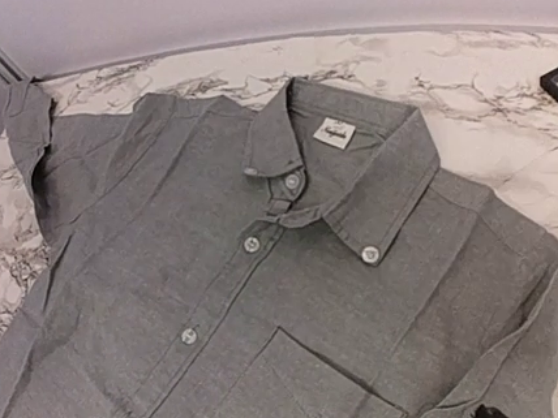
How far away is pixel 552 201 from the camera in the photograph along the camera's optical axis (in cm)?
28.7

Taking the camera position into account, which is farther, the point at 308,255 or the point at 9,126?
the point at 9,126

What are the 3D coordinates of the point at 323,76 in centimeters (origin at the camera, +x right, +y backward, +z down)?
(4.5, -43.4, -13.2)

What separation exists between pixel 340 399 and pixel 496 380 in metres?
0.100

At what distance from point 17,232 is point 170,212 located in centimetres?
23.7

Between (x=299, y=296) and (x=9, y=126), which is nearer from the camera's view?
(x=299, y=296)

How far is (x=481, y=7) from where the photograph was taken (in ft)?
1.317

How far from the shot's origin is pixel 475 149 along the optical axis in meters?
0.333

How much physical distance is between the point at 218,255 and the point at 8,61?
2.089 ft

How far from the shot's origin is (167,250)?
38.4cm

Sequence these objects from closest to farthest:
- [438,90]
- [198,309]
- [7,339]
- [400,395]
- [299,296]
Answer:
[400,395] < [299,296] < [198,309] < [438,90] < [7,339]

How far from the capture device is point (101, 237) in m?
0.424

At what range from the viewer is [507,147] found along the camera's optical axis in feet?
1.058

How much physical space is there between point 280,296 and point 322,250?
4.6cm

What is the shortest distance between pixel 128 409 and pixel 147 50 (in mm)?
488

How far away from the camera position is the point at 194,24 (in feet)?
1.765

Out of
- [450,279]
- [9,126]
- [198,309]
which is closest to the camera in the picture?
[450,279]

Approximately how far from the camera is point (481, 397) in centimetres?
21.2

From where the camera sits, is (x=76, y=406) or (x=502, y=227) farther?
(x=76, y=406)

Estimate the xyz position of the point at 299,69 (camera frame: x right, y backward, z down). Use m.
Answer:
(0.021, -0.452, -0.145)

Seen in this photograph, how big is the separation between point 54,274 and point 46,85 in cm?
40.6

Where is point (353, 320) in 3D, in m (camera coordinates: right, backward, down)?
(0.050, -0.294, 0.075)

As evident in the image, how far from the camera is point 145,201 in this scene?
42.6 cm
